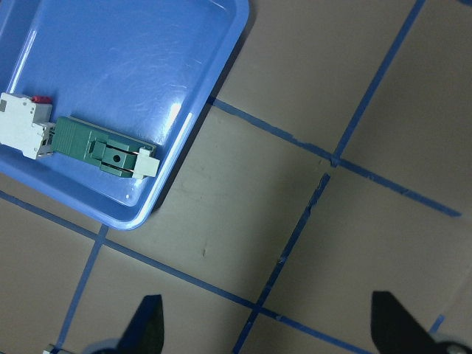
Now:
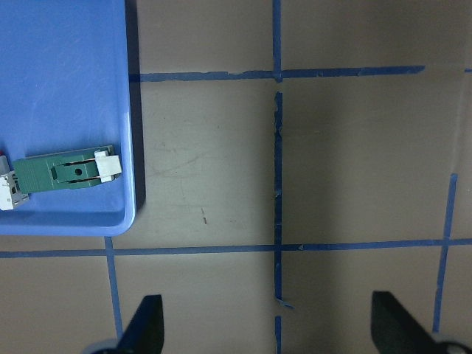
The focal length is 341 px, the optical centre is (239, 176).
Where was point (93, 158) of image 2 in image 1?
[136, 152]
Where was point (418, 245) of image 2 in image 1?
hidden
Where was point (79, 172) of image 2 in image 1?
[117, 159]
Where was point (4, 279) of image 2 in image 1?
out of view
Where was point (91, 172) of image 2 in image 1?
[128, 164]
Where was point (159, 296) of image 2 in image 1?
on the gripper
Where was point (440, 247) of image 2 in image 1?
hidden
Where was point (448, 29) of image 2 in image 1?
out of view
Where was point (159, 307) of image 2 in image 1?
on the gripper
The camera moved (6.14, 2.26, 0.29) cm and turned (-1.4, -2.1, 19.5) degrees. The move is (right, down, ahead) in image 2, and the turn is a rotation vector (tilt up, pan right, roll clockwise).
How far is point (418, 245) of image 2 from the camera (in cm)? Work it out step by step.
Match in image 1: hidden, so can't triangulate
Depth ≈ 48.6 cm
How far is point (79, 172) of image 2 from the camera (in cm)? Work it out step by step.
Match in image 1: (117, 159)
Lens distortion: small
Without the rotation = (117, 159) rotated by (1.4, 2.1, -19.5) degrees = (131, 190)
Parallax in x = 131 − 79 = 52 px
Pixels from centre = 131 − 239 = -108 px
Depth = (focal length × move right − pixels from centre × move ahead) ÷ parallax = (341 × 6.14 − (-108) × 0.29) ÷ 52 = (2093.74 − (-31.32)) ÷ 52 = 2125.06 ÷ 52 = 40.9 cm
